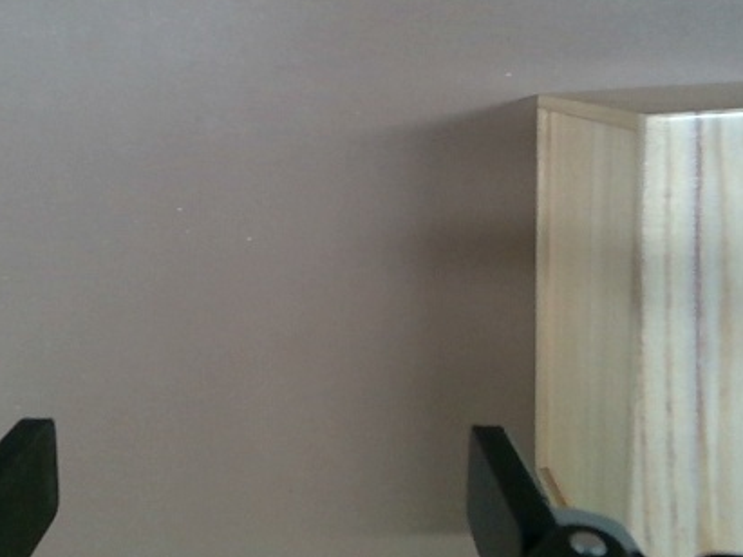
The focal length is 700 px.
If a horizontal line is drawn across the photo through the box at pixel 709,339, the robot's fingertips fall below it.
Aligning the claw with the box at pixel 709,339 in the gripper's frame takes 237 mm to the right and 36 mm down.
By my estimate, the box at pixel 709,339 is 393 mm from the camera.
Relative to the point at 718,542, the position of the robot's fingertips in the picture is higher.
